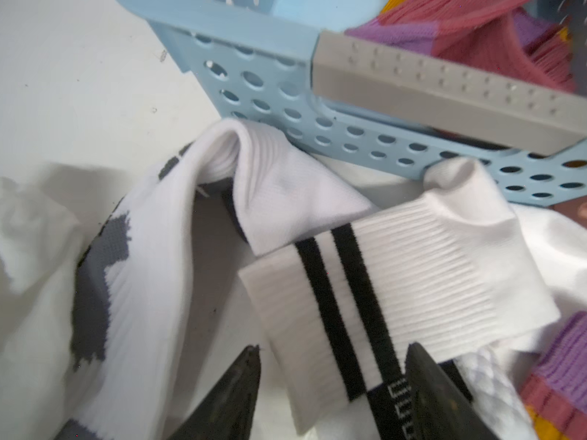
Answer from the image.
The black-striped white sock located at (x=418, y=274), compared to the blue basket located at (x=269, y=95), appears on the right side in the image.
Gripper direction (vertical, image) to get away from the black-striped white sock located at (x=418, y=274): down.
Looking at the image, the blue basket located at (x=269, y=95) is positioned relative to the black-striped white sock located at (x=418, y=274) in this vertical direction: up.
